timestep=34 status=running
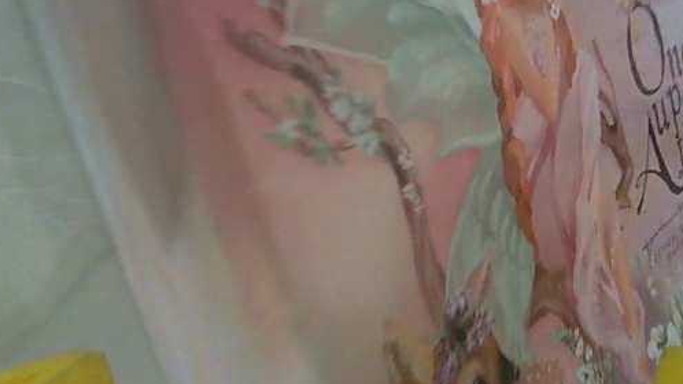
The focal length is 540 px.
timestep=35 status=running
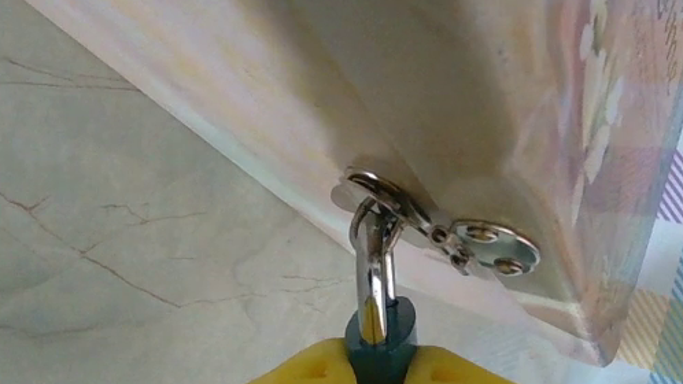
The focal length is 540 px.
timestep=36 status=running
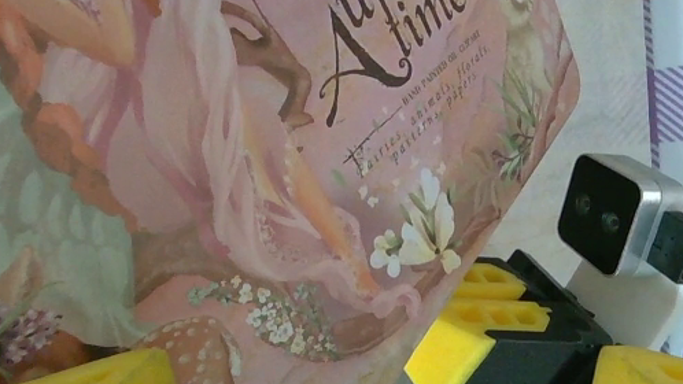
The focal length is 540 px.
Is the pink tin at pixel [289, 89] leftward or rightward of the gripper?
left

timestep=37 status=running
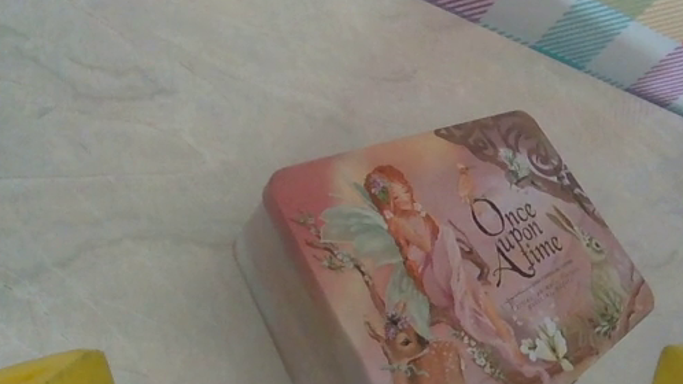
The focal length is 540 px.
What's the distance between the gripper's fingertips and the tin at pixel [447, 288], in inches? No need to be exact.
9

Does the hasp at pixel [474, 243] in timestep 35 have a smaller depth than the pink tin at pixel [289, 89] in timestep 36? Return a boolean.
True

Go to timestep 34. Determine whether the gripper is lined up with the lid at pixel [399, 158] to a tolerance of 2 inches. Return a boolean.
True

